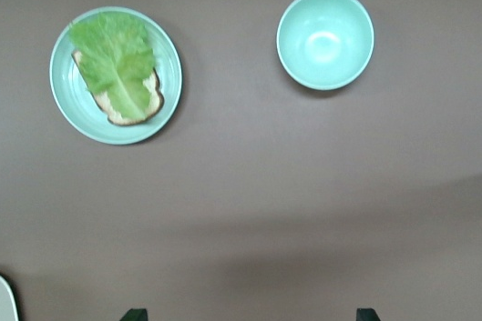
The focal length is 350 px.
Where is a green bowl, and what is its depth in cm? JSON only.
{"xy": [325, 29], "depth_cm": 51.7}
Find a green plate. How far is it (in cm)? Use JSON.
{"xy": [76, 104], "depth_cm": 54.0}
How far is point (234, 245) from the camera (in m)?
0.574
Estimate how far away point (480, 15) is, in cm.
52.6
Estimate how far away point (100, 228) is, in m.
0.574
